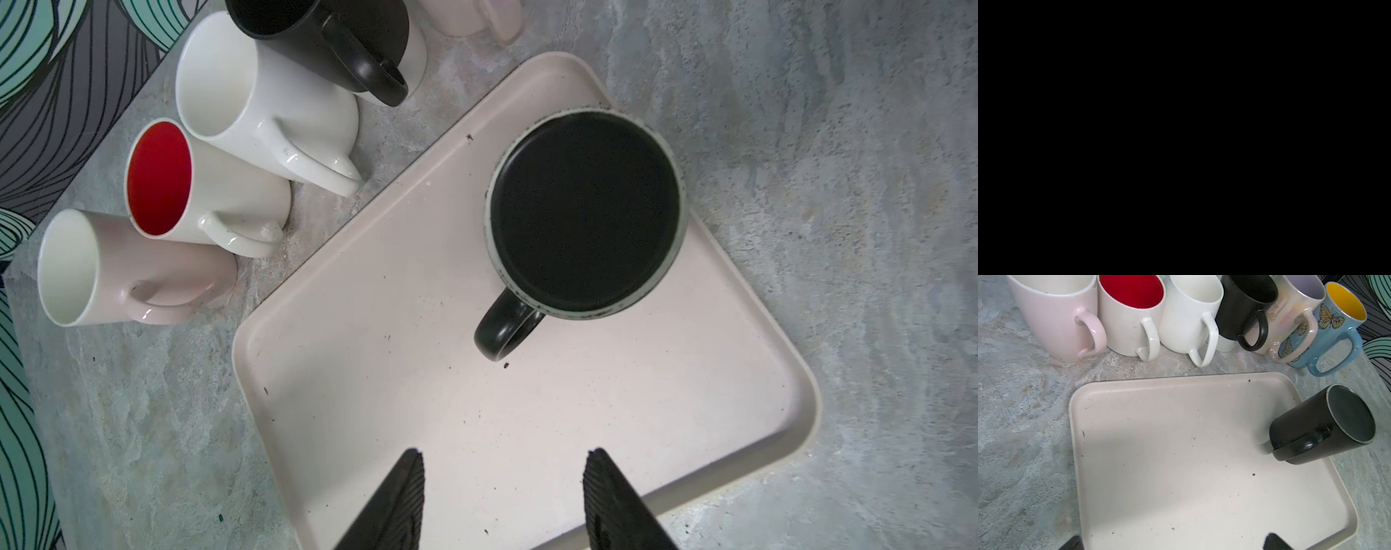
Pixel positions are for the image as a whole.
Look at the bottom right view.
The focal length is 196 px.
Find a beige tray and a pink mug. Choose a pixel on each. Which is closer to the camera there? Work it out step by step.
Beige tray: pixel (1170, 448), depth ≈ 26.1 cm
Pink mug: pixel (1049, 303), depth ≈ 18.1 cm
Compare the depths: 18.1 < 26.1
Closer to the camera: pink mug
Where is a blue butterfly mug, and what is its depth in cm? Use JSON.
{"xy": [1333, 320], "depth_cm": 31.6}
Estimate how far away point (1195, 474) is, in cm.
25.8
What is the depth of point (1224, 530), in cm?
24.2
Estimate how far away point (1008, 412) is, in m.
0.22
